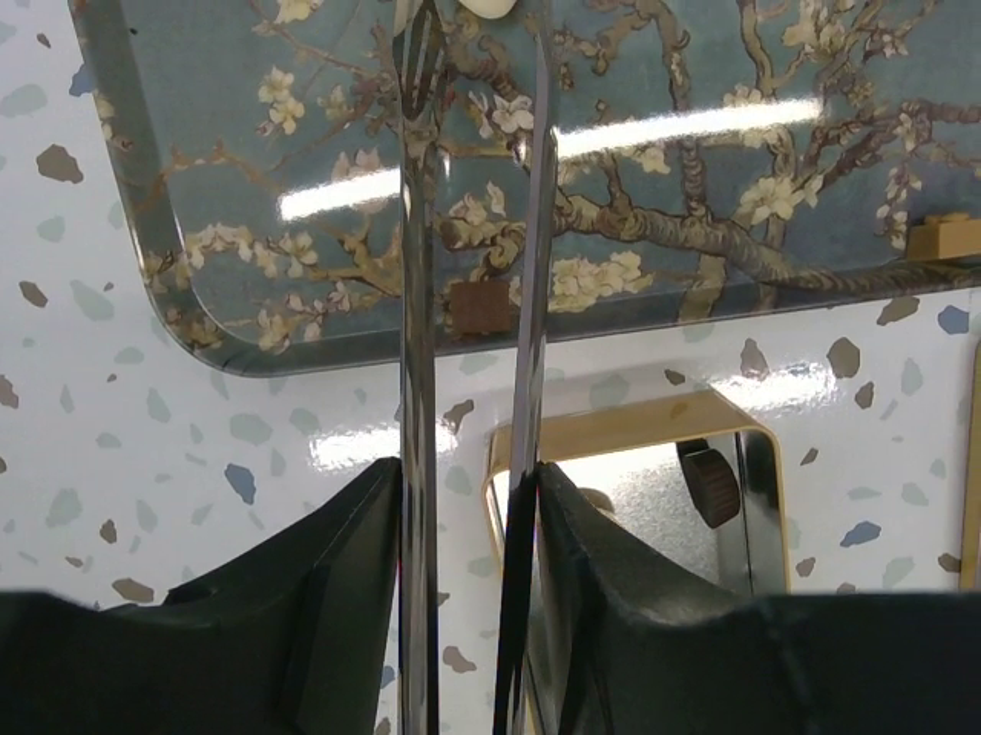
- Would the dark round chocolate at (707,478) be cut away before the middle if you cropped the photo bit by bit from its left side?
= no
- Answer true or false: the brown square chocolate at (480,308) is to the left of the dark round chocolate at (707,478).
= true
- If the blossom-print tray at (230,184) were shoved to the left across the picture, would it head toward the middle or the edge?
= the edge
